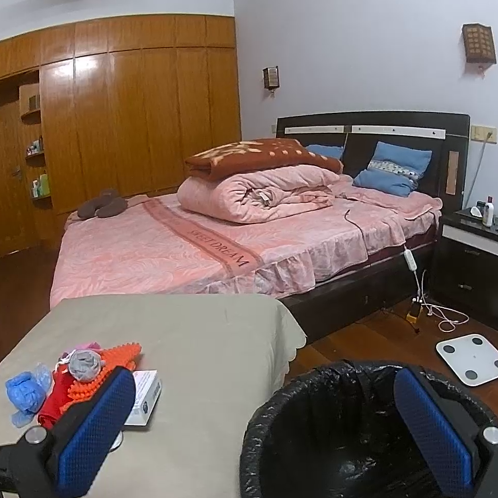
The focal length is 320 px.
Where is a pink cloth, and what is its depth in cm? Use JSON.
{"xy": [257, 197], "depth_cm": 137.0}
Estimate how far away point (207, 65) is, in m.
2.956
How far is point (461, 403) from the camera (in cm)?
35.2
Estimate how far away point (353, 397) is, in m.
0.414
